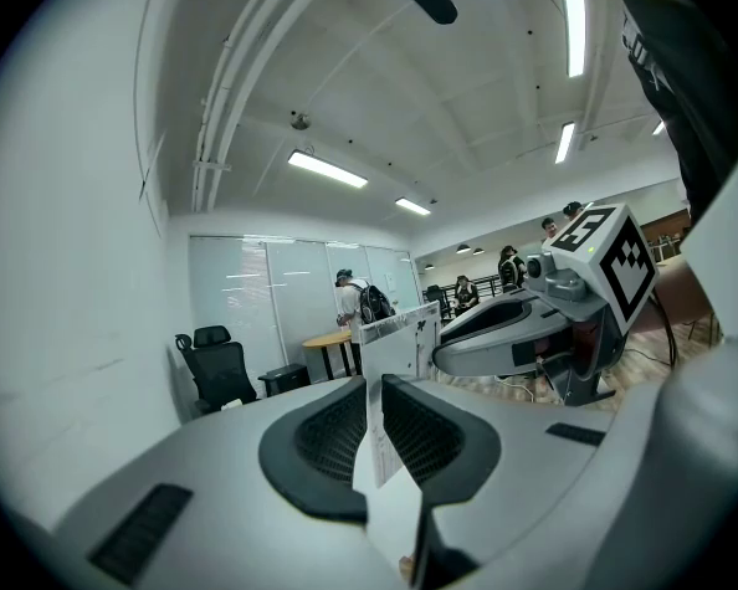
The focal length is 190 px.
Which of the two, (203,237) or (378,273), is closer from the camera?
(203,237)

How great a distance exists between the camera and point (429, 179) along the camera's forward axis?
3.647m

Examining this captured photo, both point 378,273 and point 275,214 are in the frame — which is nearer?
point 275,214

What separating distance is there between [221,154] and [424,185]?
12.956 feet

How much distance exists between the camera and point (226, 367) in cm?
134.0

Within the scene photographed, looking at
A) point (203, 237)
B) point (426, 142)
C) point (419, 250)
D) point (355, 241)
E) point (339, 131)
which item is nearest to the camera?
point (203, 237)

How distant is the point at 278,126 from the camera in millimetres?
1635

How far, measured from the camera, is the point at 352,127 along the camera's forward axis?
212.4 cm

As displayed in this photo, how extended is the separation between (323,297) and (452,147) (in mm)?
3553

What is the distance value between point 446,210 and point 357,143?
2.928m

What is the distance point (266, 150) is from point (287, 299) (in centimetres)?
210.0

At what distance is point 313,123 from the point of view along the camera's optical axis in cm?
191.7

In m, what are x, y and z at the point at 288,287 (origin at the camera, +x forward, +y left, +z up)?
(2.565, 1.147, 0.102)

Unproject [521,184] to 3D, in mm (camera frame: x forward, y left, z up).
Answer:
(3159, -3456, 2476)

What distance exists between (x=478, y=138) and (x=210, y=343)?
4771mm

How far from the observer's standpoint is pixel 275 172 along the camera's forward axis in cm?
235.8

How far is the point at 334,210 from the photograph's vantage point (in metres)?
3.409

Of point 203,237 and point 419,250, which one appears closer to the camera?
point 203,237

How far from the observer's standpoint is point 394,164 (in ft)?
10.118

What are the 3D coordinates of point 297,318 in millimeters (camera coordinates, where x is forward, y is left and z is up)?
(2589, 1023, -343)

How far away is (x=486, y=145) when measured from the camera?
2617 mm

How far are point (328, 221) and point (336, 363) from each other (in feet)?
8.129

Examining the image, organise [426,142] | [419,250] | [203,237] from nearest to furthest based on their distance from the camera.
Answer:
[203,237] < [426,142] < [419,250]
